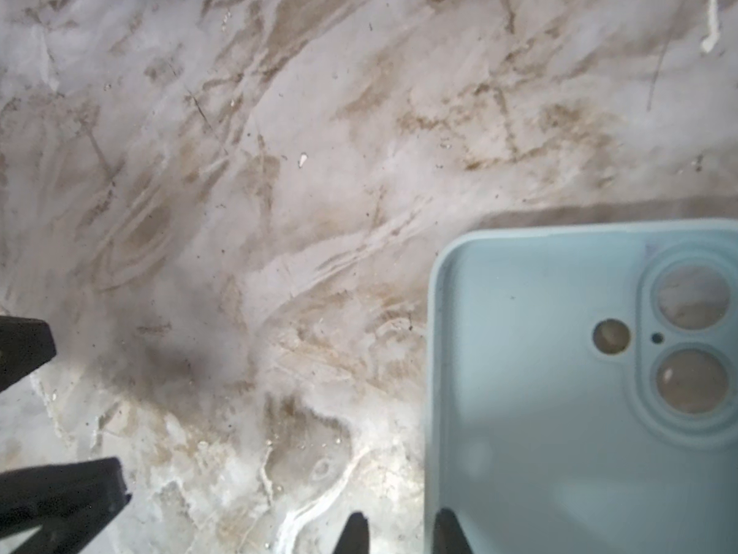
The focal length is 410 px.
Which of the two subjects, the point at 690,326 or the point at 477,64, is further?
the point at 477,64

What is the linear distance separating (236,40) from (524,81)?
0.331 ft

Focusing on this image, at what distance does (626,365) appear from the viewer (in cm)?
9.0

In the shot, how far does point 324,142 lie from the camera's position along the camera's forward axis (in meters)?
0.133

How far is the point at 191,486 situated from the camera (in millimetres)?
154

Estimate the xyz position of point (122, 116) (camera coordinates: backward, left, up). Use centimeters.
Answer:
(-17.8, 9.8, 6.0)

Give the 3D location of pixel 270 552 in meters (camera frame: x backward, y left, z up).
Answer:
(-0.136, 0.032, -0.086)

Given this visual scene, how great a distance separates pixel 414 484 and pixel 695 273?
3.43 inches

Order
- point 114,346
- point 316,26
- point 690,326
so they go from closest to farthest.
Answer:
point 690,326 < point 316,26 < point 114,346

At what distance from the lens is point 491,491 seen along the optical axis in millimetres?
103

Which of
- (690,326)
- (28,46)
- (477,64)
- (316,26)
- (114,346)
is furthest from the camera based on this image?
(28,46)

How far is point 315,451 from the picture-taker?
13.0 centimetres

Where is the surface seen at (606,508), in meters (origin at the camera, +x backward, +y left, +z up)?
(-0.090, -0.056, -0.051)

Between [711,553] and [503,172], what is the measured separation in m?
0.094

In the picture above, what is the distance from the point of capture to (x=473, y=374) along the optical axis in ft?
0.349

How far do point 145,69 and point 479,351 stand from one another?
16.3 centimetres

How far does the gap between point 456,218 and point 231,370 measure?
91 millimetres

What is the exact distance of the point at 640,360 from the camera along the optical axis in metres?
0.090

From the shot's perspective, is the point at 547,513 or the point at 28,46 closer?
the point at 547,513

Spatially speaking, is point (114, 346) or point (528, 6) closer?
point (528, 6)

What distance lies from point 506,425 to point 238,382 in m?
0.091

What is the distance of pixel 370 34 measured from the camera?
0.418 feet

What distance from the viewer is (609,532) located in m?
0.090
